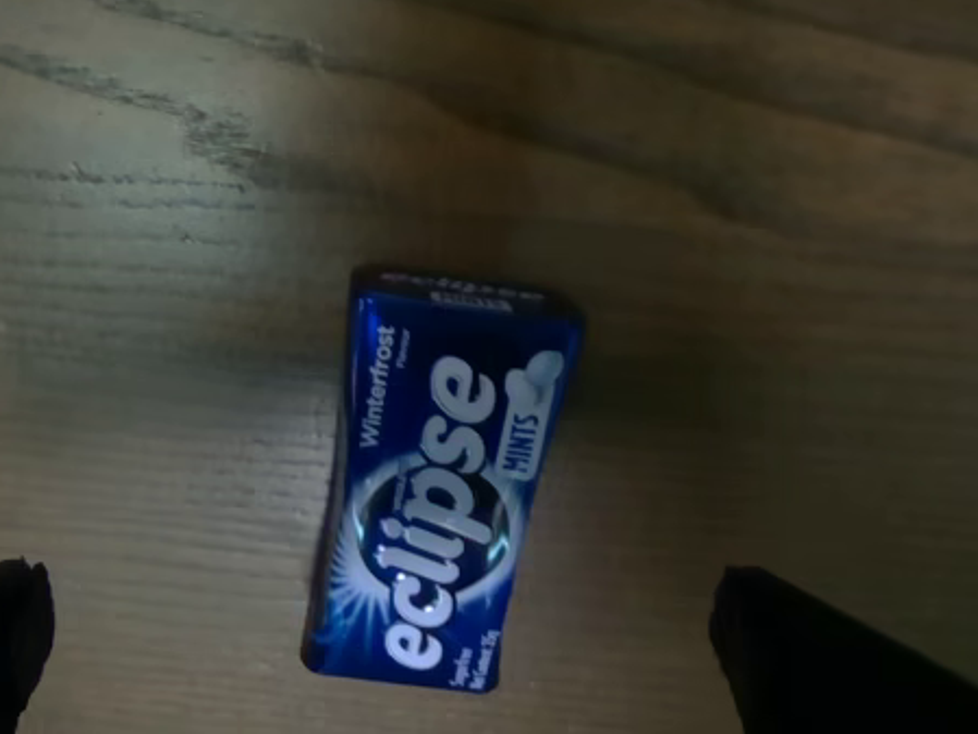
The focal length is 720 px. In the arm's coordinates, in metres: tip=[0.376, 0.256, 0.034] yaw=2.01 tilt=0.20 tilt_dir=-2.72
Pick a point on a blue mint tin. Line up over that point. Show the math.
Blue mint tin: pixel (443, 480)
Spot straight below the gripper: (393, 496)
Gap right in the image ≈ 0.008 m
Gap up in the image ≈ 0.004 m
Image right, in the arm's axes = (cos(yaw), sin(yaw)) = (cos(2.01), sin(2.01)) = (-0.425, 0.905)
Image up, in the arm's axes = (-sin(yaw), cos(yaw)) = (-0.905, -0.425)
Move = gap right × image right + gap up × image up = 0.008 × (-0.425, 0.905) + 0.004 × (-0.905, -0.425) = (-0.007, 0.006) m
New position = tip + move = (0.376, 0.256) + (-0.007, 0.006) = (0.369, 0.262) m
Distance to move = √((-0.007)² + 0.006²) = 0.009 m
Lined up before the move (within 0.02 m)? 0.009 < 0.02, so yes
